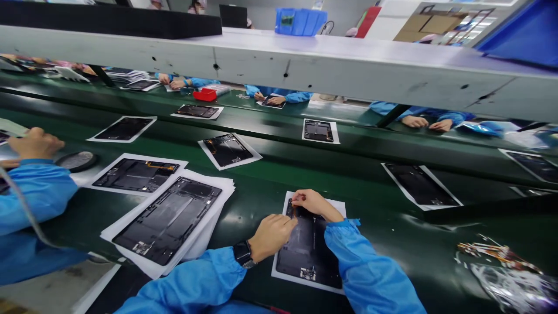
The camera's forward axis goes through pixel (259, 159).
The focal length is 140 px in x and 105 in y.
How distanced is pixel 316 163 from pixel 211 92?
915 millimetres

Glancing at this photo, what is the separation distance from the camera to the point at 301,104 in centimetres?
97.5

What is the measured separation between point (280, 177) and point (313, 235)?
249mm

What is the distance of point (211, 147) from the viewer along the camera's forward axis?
0.627 m

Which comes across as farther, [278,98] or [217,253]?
[278,98]

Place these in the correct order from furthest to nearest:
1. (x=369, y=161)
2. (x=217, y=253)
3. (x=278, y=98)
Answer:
1. (x=278, y=98)
2. (x=369, y=161)
3. (x=217, y=253)

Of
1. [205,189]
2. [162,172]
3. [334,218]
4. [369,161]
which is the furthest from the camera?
[369,161]

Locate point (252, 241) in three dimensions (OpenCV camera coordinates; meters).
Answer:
(-0.015, 0.250, 0.310)

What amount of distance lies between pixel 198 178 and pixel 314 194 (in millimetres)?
369

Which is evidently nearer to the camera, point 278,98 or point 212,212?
point 212,212

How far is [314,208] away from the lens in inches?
14.17

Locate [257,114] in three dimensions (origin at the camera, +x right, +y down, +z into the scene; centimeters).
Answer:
(-0.9, -37.3, 84.9)

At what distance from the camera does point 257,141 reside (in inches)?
26.13

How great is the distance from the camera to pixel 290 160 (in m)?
0.585

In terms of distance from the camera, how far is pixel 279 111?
0.890 meters

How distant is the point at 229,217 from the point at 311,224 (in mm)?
251

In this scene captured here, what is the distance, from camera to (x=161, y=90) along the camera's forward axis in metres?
1.028

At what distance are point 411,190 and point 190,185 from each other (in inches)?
32.17

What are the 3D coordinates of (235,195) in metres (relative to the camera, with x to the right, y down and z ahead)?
(-0.083, 0.165, 0.473)

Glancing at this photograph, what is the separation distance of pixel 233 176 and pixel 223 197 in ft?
0.445

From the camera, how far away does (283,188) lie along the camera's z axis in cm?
48.3

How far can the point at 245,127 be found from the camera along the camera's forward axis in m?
0.743
